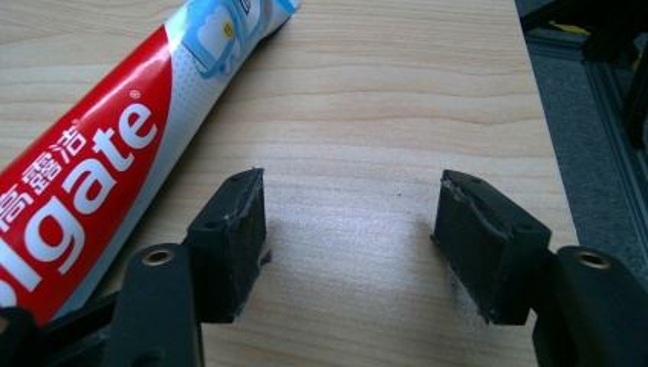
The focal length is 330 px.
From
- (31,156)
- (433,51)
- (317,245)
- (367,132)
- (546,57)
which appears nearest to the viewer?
(31,156)

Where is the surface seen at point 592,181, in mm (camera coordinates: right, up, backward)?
(694, 5, -851)

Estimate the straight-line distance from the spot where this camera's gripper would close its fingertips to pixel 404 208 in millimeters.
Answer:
19

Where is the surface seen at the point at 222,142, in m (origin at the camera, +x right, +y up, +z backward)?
(-0.038, 0.015, -0.126)

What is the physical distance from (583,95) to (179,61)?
124.1 cm

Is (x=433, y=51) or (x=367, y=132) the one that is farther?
(x=433, y=51)

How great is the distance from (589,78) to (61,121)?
4.383 feet

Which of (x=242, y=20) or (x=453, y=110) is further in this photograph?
(x=453, y=110)

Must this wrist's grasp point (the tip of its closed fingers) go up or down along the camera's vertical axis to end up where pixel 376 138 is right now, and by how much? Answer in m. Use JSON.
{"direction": "up", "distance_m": 0.024}

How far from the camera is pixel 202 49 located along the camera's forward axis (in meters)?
0.10

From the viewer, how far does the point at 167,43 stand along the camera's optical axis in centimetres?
9.4

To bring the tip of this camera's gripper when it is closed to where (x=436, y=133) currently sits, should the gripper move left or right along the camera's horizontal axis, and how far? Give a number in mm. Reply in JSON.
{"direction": "right", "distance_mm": 35}

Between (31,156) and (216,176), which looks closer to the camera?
(31,156)

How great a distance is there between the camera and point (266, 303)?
3.88 inches

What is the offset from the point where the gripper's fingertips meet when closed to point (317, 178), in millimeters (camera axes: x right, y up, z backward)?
(-11, 8, -6)

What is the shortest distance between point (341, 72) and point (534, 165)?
84 millimetres

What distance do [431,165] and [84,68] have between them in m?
0.15

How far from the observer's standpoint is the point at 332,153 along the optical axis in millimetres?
124

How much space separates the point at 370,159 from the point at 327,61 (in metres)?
0.05

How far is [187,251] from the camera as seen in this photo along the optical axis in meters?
0.06

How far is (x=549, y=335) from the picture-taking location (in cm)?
6.2

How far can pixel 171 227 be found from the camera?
110 millimetres

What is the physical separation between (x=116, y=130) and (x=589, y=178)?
1.07 meters

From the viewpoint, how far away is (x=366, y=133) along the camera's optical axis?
128mm

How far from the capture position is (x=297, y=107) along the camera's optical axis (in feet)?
0.44

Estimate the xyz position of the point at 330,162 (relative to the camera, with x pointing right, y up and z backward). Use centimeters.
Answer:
(0.3, 0.7, -12.2)

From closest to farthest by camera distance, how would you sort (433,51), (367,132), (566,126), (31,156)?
(31,156) → (367,132) → (433,51) → (566,126)
